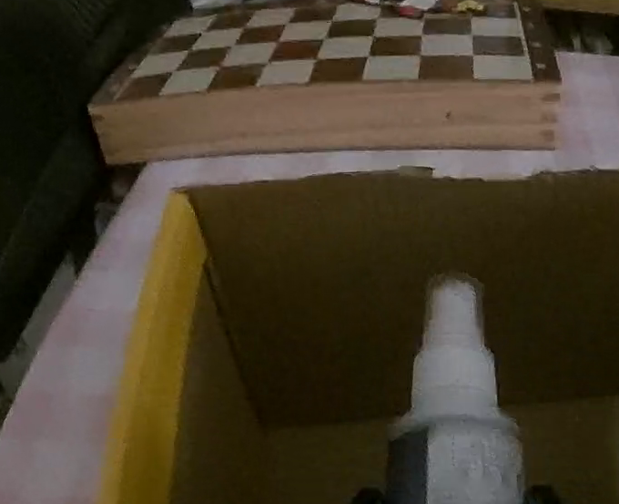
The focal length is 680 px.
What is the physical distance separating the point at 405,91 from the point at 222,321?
0.20m

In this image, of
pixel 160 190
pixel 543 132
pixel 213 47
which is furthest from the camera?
pixel 213 47

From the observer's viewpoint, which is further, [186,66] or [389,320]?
[186,66]

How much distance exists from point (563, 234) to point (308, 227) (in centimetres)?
7.8

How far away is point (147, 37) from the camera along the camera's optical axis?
19.32 inches

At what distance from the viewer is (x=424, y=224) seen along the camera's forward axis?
0.20m

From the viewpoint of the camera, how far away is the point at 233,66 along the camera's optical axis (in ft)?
1.36

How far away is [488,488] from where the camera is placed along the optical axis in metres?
0.12

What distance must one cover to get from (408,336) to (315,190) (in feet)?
0.22

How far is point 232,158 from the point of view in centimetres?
41.5

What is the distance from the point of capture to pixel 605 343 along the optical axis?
22.6 centimetres

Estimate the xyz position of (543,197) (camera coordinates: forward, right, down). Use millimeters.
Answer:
(191, 68, -17)

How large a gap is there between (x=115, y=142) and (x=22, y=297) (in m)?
0.12

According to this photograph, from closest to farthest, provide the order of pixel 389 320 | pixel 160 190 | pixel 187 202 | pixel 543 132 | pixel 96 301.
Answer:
pixel 187 202
pixel 389 320
pixel 96 301
pixel 543 132
pixel 160 190

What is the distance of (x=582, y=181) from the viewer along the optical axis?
187mm

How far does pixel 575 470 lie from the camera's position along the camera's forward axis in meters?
0.23

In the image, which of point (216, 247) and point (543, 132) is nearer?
point (216, 247)

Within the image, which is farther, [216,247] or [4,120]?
[4,120]

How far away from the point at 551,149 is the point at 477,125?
46 millimetres

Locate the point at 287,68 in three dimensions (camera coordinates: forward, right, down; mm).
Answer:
(399, -16, -109)

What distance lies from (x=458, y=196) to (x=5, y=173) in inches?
12.82

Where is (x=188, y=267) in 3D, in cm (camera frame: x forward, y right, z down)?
(18.5, -3.3, 0.4)

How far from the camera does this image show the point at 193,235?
0.19 metres
